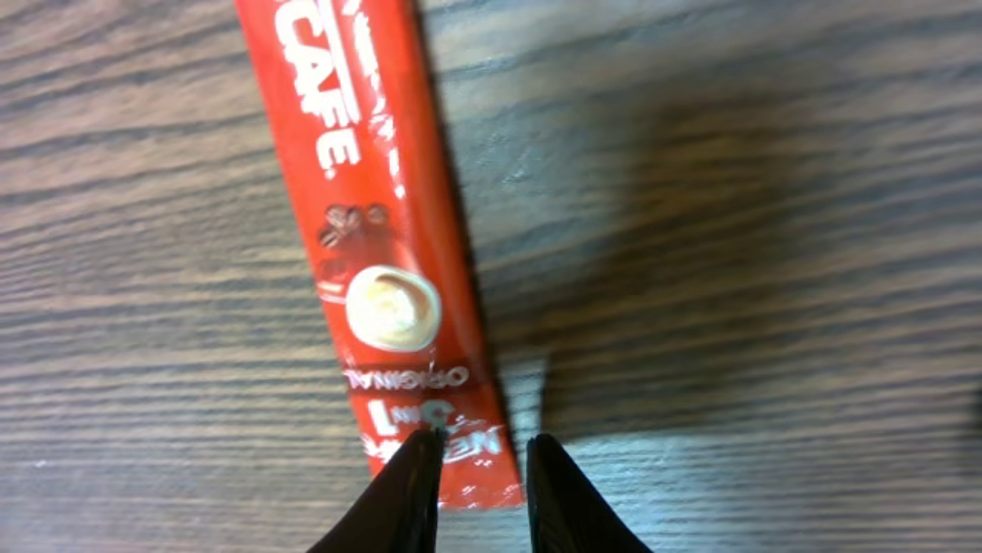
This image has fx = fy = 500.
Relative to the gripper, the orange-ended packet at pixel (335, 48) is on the left.
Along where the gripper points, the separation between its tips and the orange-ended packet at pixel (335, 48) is 1.3 cm.
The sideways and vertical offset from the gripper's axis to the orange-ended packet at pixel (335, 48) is 2.3 cm to the left and 7.1 cm up.
